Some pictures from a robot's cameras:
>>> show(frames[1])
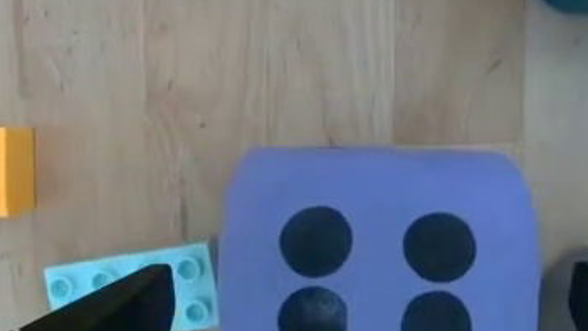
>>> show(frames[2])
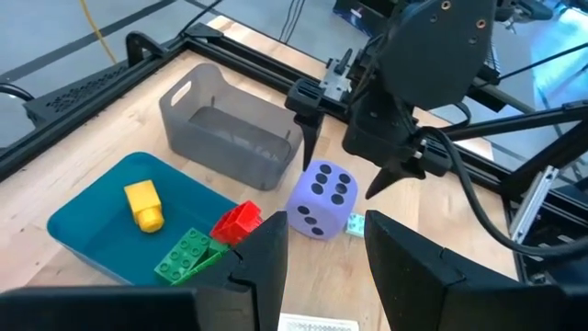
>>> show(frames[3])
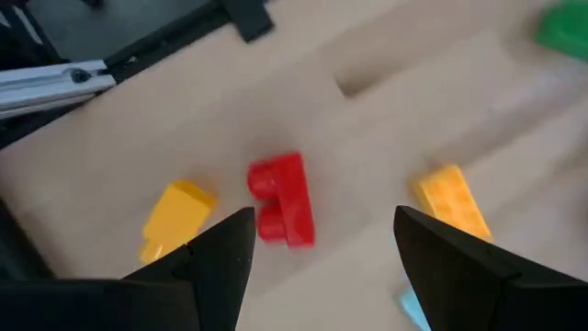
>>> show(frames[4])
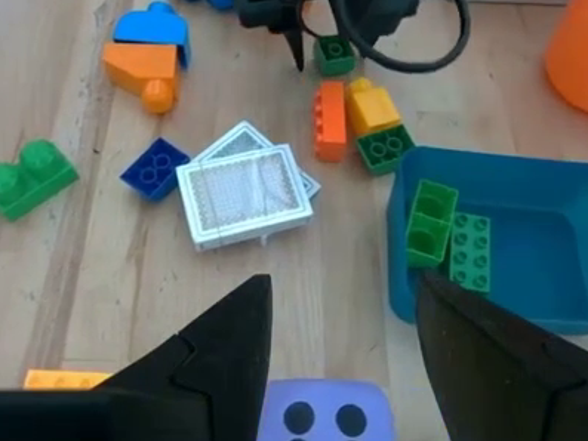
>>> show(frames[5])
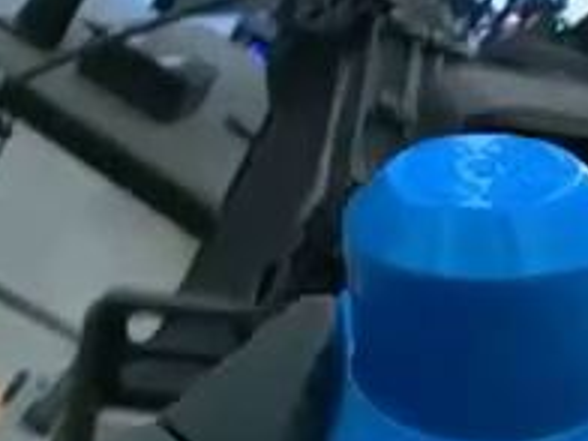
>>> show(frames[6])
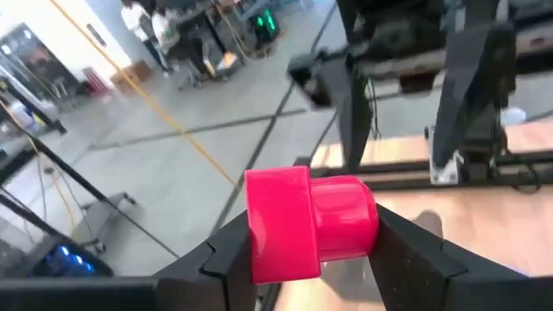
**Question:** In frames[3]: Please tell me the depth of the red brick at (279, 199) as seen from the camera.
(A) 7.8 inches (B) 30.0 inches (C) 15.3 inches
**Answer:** (A) 7.8 inches

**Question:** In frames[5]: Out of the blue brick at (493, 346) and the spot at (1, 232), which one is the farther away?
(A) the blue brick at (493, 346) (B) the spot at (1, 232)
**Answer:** (B) the spot at (1, 232)

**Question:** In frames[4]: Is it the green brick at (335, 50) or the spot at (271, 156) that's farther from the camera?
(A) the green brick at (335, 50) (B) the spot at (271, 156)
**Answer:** (A) the green brick at (335, 50)

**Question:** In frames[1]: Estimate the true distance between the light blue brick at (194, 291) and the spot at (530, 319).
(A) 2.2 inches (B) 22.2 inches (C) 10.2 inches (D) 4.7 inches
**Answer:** (D) 4.7 inches

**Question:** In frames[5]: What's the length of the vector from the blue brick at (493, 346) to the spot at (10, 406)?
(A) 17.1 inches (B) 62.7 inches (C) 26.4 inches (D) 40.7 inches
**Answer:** (C) 26.4 inches

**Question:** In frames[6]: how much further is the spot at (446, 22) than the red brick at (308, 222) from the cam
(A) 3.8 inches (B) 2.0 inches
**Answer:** (A) 3.8 inches

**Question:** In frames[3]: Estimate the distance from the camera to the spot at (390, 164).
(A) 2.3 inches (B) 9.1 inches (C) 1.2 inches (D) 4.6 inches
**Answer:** (B) 9.1 inches

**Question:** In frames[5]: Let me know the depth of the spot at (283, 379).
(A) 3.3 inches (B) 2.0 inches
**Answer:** (A) 3.3 inches

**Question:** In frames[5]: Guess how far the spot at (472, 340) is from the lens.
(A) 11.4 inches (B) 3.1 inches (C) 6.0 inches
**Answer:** (B) 3.1 inches

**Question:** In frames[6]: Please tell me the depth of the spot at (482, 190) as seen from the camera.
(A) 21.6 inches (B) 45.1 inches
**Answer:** (A) 21.6 inches

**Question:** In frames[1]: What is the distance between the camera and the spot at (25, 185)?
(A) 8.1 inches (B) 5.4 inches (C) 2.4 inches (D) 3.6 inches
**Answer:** (A) 8.1 inches

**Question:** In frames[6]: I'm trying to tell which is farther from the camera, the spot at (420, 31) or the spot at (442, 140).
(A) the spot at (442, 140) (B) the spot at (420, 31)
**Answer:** (B) the spot at (420, 31)

